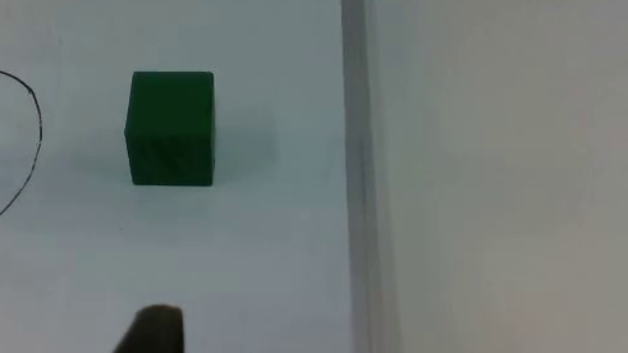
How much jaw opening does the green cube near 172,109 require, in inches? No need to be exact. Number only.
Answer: 2
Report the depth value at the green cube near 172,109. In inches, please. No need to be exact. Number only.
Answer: 18
